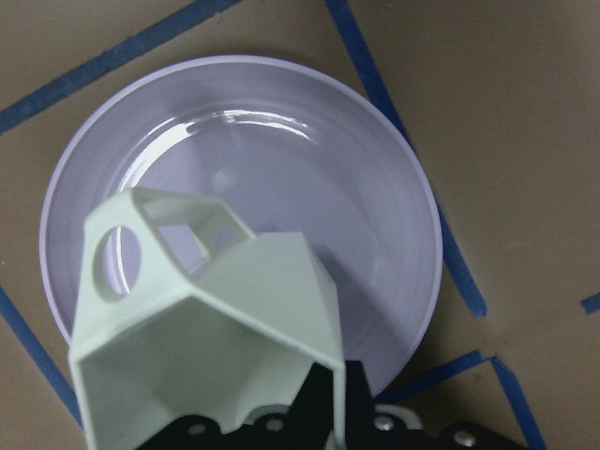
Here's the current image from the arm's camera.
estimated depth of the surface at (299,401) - 12.7 cm.
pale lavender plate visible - Yep.
